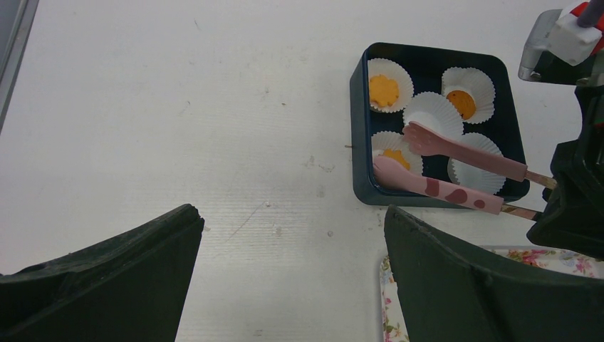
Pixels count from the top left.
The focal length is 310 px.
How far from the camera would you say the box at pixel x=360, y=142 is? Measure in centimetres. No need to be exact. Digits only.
35
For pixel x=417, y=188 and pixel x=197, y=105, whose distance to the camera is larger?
pixel x=197, y=105
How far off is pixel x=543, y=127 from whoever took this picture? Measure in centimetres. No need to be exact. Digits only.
43
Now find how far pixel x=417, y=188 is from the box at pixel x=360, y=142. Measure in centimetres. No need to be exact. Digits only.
9
